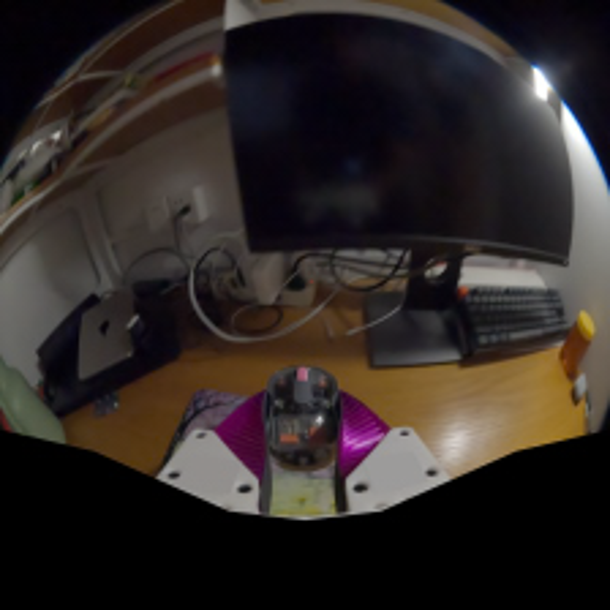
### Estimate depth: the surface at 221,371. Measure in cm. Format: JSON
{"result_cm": 36}

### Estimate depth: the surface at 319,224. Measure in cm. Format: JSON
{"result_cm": 25}

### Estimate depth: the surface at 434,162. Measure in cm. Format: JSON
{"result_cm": 19}

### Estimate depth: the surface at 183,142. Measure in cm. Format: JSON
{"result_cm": 41}

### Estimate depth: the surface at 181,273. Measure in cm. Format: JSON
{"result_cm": 61}

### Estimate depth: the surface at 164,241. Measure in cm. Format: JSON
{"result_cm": 56}

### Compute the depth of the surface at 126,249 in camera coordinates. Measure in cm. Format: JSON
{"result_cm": 58}

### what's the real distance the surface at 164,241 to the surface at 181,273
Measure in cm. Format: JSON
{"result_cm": 11}

